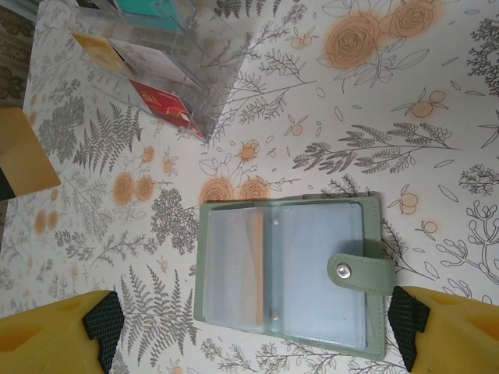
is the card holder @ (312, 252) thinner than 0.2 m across yes
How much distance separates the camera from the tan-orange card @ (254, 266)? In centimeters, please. about 23 cm
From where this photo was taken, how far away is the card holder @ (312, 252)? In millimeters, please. about 215 mm
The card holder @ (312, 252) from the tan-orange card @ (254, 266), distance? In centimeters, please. about 5 cm
